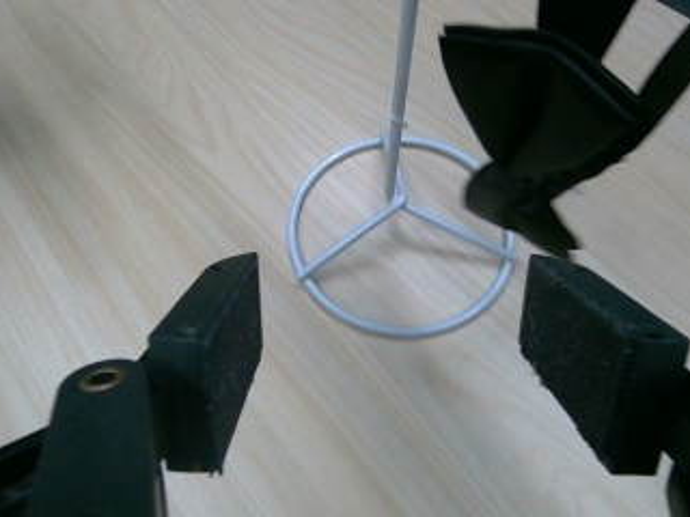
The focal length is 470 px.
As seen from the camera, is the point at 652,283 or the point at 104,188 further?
the point at 104,188

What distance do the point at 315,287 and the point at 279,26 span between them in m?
0.229

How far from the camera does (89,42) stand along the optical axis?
370 mm

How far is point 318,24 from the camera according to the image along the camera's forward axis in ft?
1.215

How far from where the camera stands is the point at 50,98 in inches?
13.56

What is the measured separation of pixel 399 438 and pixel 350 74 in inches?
9.98

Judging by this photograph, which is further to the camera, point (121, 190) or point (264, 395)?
point (121, 190)

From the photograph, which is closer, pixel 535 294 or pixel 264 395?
pixel 535 294

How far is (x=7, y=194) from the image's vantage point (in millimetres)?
307

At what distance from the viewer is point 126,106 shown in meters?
0.338

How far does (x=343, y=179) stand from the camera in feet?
0.995

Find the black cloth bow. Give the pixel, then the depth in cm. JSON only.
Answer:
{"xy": [544, 119], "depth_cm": 14.7}

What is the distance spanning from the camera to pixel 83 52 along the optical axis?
0.365 m

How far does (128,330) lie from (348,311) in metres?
0.124

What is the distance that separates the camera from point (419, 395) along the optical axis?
0.242 metres

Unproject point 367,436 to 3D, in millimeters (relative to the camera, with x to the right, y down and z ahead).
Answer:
(11, 89, 234)

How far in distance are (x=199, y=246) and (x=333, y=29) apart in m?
0.208

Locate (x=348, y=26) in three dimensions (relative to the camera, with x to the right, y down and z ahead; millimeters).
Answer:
(3, -183, 368)
